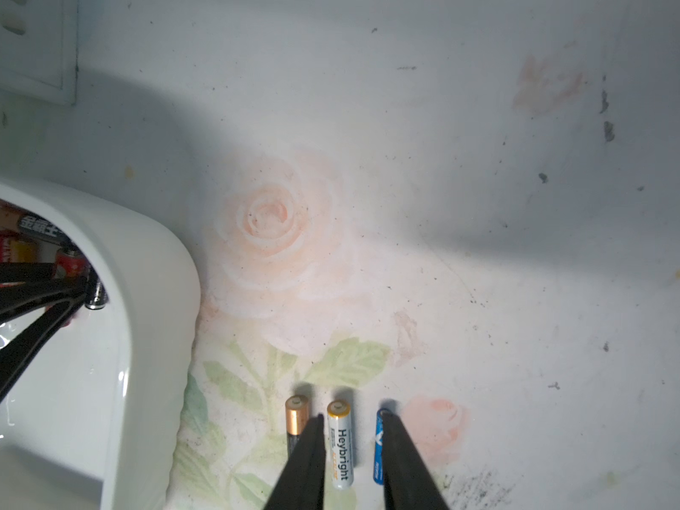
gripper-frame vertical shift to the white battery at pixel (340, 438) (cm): 7.5 down
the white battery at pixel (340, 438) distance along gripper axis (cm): 4.5
